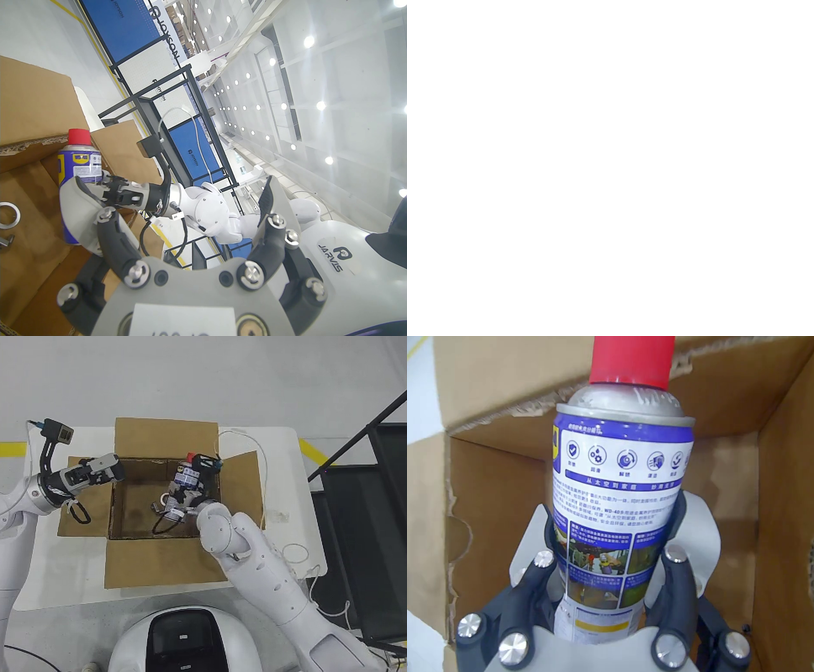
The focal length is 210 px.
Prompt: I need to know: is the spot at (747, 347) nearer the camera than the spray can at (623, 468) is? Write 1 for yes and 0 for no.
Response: 0

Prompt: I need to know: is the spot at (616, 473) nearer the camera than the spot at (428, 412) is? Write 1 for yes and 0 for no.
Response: 1

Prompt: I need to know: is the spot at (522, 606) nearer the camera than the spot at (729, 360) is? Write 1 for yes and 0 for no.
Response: 1

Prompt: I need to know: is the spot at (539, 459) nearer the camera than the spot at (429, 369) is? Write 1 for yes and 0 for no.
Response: 1

